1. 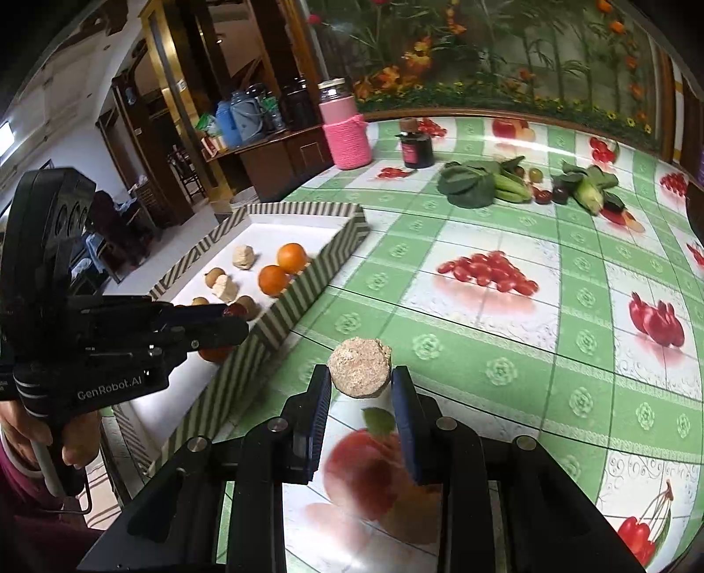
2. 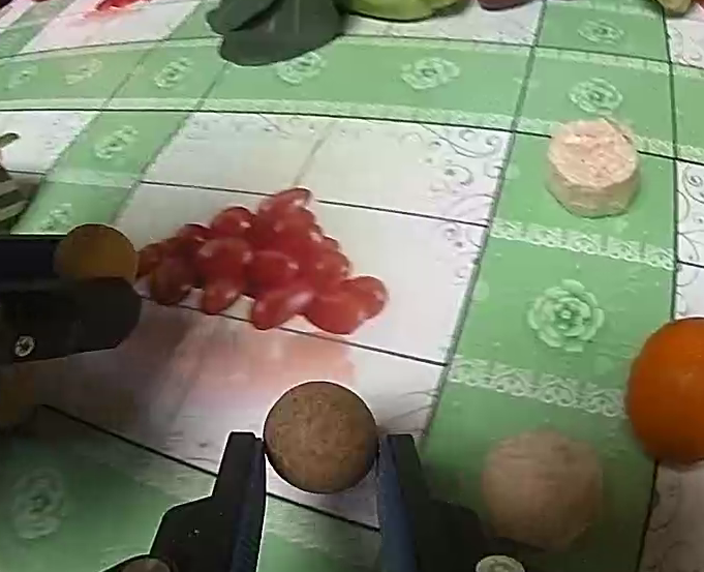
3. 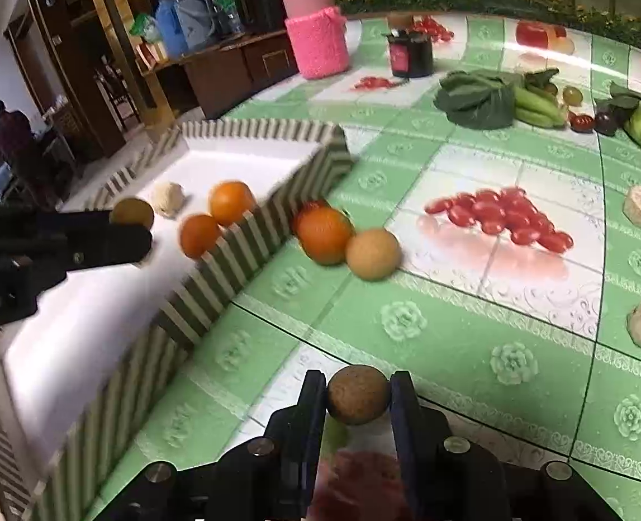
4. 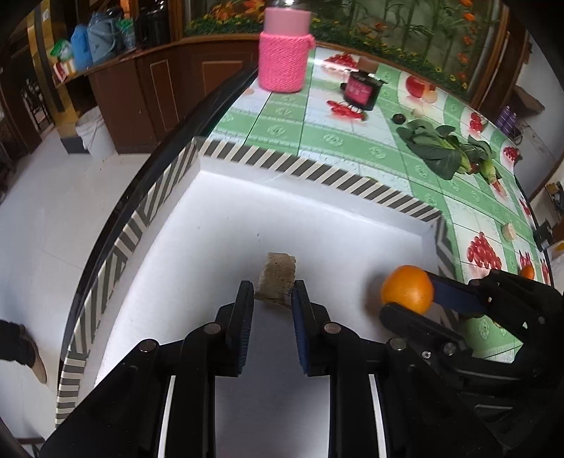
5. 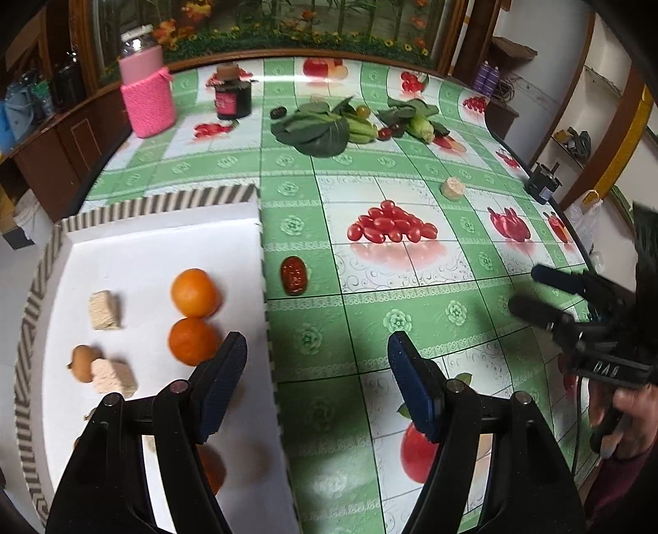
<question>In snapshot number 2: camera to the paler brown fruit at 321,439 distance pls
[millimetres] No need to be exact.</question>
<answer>117 millimetres</answer>
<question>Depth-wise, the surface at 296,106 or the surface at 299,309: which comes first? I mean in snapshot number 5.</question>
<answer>The surface at 299,309</answer>
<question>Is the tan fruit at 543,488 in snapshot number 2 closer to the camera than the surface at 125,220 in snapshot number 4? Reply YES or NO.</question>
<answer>YES</answer>
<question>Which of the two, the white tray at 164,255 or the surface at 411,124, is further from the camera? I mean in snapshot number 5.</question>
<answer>The surface at 411,124</answer>
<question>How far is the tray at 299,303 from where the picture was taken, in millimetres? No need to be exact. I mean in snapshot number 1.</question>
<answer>230 millimetres</answer>
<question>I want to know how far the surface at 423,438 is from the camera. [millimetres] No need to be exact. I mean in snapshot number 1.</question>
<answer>70 millimetres</answer>
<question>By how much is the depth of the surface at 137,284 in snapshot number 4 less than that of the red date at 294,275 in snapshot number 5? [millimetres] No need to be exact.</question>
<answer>52 millimetres</answer>
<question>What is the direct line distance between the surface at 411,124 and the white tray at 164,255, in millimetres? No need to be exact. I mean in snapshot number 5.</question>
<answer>388 millimetres</answer>
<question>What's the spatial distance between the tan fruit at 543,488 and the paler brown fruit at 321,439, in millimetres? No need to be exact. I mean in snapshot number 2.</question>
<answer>47 millimetres</answer>
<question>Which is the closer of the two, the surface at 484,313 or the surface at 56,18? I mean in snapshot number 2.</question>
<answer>The surface at 484,313</answer>
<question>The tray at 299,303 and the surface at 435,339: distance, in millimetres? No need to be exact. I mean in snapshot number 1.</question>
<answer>117 millimetres</answer>
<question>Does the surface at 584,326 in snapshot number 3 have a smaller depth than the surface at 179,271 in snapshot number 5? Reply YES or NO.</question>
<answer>YES</answer>
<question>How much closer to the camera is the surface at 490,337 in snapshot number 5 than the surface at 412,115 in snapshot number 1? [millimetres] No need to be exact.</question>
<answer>813 millimetres</answer>
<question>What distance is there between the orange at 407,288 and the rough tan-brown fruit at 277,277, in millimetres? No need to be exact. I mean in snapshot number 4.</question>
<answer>75 millimetres</answer>
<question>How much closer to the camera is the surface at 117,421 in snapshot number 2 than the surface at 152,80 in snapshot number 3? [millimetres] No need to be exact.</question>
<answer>1552 millimetres</answer>
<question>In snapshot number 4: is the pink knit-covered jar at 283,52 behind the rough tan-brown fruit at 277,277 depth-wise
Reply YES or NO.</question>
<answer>YES</answer>
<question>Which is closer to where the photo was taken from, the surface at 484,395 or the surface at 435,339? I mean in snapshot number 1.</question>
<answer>The surface at 484,395</answer>
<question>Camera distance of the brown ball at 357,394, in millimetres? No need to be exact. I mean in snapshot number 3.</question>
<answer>105 millimetres</answer>
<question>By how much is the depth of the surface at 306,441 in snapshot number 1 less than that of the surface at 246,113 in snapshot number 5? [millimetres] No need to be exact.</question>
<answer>262 millimetres</answer>
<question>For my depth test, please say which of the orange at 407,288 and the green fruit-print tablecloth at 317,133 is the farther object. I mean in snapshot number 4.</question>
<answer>The green fruit-print tablecloth</answer>
